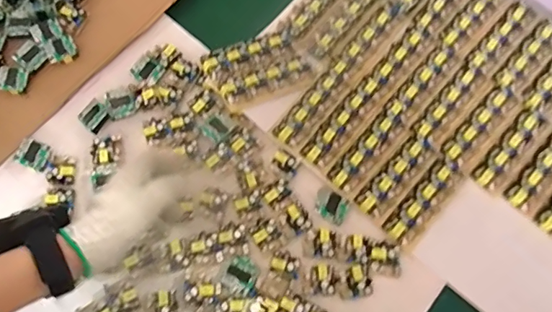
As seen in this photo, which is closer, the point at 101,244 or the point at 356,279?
the point at 101,244

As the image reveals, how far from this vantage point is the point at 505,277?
60.4cm

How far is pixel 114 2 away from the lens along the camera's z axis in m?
0.655

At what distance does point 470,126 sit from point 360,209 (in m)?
0.197

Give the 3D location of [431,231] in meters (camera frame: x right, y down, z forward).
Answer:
(0.183, 0.090, 0.606)

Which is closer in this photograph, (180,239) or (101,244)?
(101,244)

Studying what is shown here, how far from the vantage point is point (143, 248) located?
21.38 inches

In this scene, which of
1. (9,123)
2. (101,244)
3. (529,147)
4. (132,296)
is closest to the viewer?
(101,244)

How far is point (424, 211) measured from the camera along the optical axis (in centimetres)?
60.6

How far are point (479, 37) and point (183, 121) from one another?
431 mm

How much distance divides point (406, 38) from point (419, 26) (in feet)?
0.093

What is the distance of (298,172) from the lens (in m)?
0.598

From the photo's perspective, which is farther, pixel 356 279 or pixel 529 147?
pixel 529 147

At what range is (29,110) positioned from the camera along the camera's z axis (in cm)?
58.5

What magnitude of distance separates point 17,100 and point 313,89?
0.389m

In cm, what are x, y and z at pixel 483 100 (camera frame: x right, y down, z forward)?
(27.2, -7.4, 68.0)

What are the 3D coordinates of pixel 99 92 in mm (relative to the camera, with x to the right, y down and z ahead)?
(-232, -84, 602)

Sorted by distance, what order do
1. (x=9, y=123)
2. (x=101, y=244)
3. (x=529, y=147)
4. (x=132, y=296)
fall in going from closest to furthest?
1. (x=101, y=244)
2. (x=132, y=296)
3. (x=9, y=123)
4. (x=529, y=147)

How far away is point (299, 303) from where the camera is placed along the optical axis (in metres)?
0.546

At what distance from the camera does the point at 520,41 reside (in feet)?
2.351

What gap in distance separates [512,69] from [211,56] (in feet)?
1.348

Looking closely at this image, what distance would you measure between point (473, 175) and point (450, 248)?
101mm

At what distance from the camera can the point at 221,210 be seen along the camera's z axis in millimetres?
570
